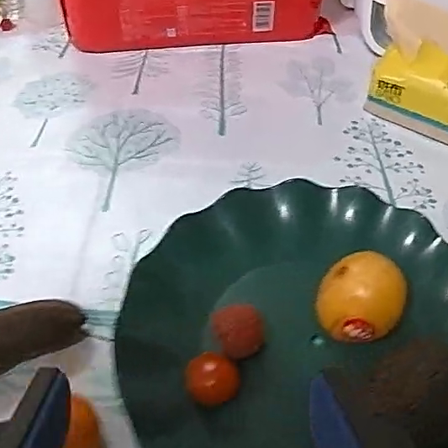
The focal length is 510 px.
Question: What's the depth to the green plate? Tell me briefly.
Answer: The green plate lies at roughly 14.0 inches from the camera.

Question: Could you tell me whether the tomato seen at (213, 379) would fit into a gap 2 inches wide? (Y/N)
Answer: Y

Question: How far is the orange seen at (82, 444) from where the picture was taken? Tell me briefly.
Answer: From where the picture was taken, the orange seen at (82, 444) is about 10.0 inches away.

